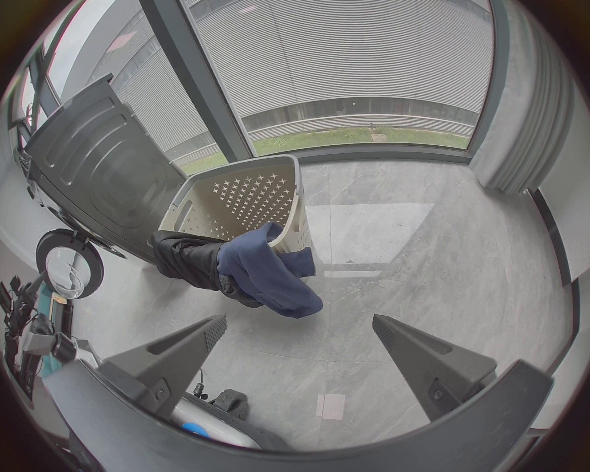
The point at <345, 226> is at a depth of 63.2 centimeters.
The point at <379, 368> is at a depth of 36.0 centimeters.
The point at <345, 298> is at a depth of 49.5 centimeters.
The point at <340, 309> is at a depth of 48.1 centimeters.
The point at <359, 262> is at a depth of 54.6 centimeters.
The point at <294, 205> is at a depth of 27.8 centimeters.
